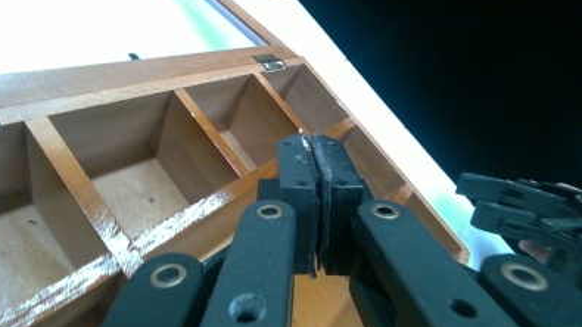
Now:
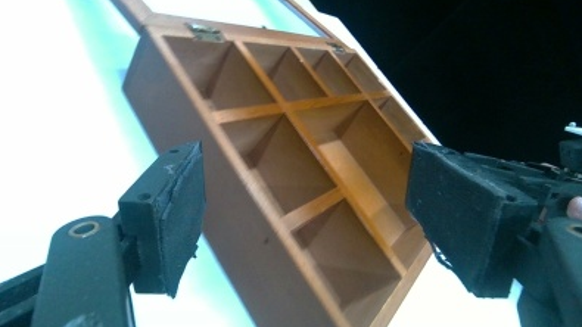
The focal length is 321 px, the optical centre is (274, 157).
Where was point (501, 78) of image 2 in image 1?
[492, 46]
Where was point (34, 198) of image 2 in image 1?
out of view
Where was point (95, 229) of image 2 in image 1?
on the gripper
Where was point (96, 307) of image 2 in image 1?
on the gripper
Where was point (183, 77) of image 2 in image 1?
out of view
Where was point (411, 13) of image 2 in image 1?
out of view
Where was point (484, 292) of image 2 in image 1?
on the gripper
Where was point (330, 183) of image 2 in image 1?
out of view
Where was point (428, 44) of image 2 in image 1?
[409, 11]
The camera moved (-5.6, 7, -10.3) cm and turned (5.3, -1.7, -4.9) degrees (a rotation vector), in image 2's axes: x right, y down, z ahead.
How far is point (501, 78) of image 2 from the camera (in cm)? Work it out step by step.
In image 1: (492, 46)
Lens distortion: small
Without the rotation = (492, 46) rotated by (-5.3, 1.7, 4.9) degrees = (508, 95)
Disparity in y = 95 − 78 = 17 px
Pixels from centre = 95 − 157 = -62 px
Depth = (focal length × move down − pixels from centre × move ahead) ÷ disparity = (321 × 7 − (-62) × (-10.3)) ÷ 17 = (2247 − 638.6) ÷ 17 = 1608.4 ÷ 17 = 94.6 cm
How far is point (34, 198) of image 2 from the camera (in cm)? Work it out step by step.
In image 1: out of view, so can't triangulate
Estimated depth ≈ 14.3 cm
